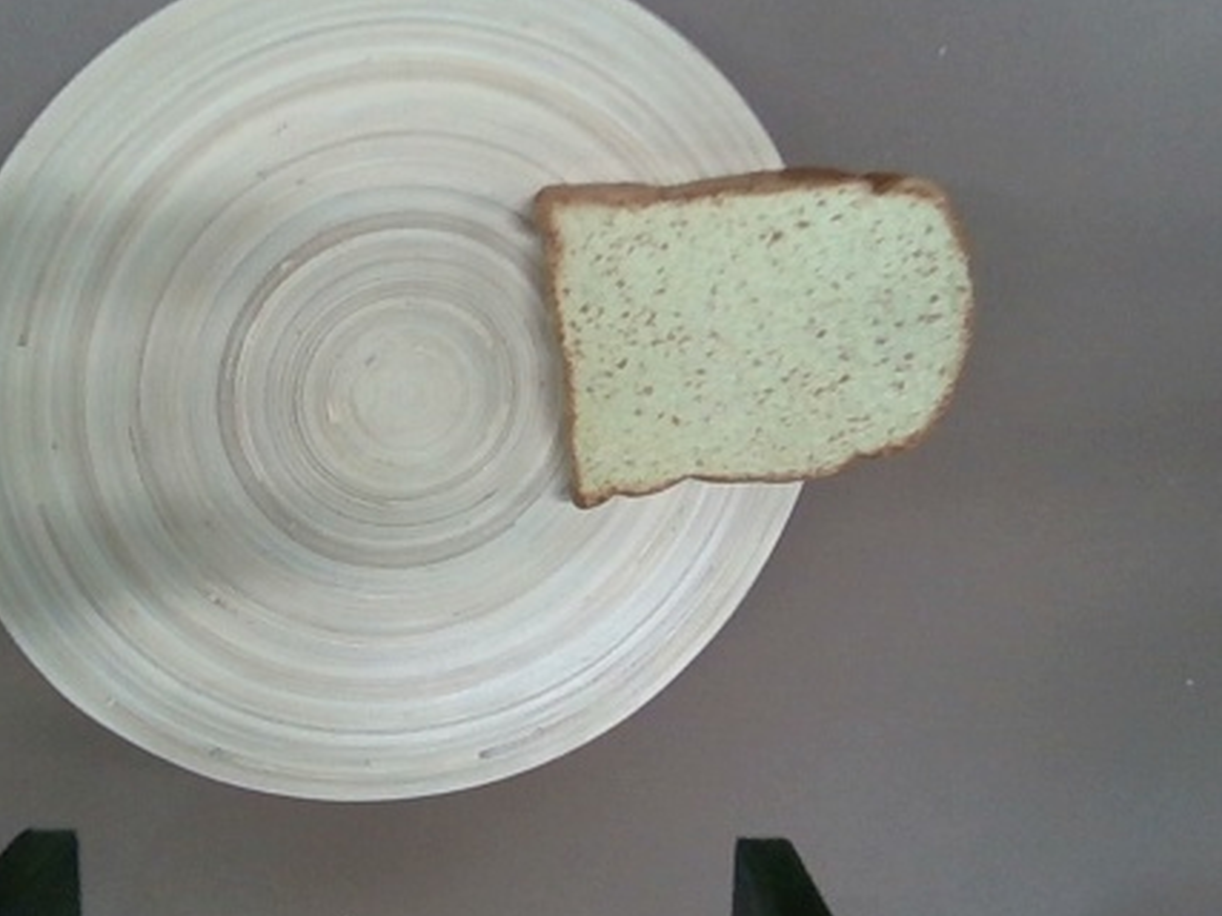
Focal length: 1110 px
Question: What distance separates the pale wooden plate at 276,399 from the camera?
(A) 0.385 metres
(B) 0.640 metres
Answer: (A)

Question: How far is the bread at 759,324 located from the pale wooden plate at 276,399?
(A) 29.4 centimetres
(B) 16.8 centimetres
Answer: (B)

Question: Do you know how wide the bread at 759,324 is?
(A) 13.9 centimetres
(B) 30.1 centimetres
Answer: (A)

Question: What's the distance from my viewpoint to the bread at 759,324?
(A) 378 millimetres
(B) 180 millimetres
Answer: (A)

